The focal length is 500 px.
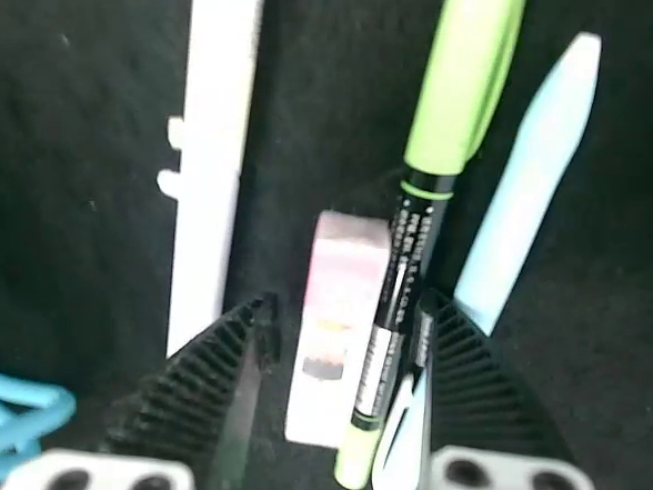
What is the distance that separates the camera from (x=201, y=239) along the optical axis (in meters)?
0.113

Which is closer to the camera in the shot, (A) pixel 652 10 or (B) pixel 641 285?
(A) pixel 652 10

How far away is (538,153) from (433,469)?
0.215ft

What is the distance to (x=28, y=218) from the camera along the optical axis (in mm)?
123

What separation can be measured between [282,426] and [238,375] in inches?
2.46

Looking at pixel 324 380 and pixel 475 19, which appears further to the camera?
pixel 324 380

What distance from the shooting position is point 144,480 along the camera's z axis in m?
0.074

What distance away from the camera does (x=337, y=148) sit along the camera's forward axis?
0.368ft

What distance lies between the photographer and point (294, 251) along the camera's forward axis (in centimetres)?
12.6

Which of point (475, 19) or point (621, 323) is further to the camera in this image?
point (621, 323)

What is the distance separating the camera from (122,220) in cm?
12.3

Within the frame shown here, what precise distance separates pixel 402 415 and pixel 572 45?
10.2cm

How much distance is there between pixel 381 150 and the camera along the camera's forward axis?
112 mm

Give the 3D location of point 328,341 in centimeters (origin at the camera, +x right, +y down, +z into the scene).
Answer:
(0.0, 2.3, 12.2)

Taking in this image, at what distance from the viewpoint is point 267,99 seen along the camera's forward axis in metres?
0.107

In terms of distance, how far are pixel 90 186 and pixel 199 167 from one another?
32 millimetres

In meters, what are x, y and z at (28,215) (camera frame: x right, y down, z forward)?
(-0.073, -0.007, 0.123)

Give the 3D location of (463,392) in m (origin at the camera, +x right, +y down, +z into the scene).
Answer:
(0.026, 0.028, 0.095)

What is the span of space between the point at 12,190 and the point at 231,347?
66mm

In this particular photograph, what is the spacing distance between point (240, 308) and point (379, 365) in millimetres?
38

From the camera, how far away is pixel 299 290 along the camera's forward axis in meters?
0.131
